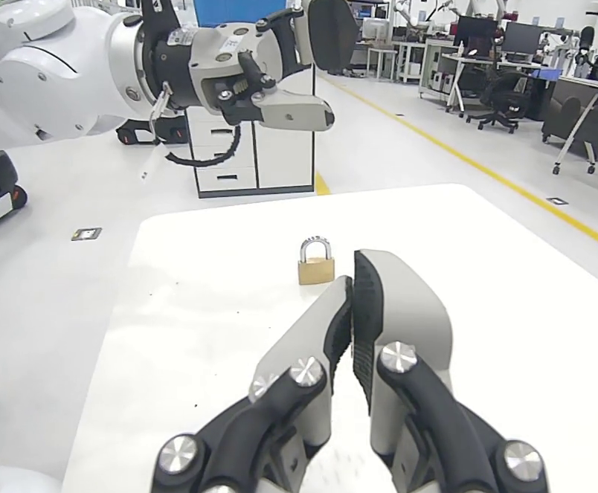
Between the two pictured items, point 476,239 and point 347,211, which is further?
point 347,211

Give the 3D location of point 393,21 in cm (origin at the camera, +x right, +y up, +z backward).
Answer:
(153.3, 360.1, -565.6)

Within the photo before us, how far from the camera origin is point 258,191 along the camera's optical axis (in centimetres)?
252.7

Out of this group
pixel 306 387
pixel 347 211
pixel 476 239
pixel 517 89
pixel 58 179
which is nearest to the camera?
pixel 306 387

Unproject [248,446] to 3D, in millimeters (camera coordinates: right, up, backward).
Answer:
(-10, -40, -70)

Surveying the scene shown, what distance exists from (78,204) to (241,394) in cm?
260.2

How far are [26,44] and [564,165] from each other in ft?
12.630

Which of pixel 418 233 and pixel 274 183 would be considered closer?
pixel 418 233

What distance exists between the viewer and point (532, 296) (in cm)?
39.4

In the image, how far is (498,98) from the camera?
4.222m

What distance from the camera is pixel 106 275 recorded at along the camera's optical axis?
1.766m

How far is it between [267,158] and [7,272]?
5.117ft

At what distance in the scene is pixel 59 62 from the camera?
294 mm

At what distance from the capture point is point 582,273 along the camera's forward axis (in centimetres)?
42.4

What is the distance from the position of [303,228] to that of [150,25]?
34.0cm

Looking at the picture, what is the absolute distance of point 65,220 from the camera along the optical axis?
2267mm

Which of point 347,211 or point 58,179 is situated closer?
point 347,211

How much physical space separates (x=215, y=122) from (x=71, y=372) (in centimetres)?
156.3

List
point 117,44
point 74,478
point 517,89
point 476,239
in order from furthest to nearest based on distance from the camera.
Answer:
point 517,89 > point 476,239 > point 117,44 > point 74,478

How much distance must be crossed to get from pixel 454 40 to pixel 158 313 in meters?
5.532

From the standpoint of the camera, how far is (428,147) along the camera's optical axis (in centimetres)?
348.1

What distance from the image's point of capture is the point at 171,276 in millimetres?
478

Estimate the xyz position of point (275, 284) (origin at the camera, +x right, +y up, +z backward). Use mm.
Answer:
(-25, -45, -447)
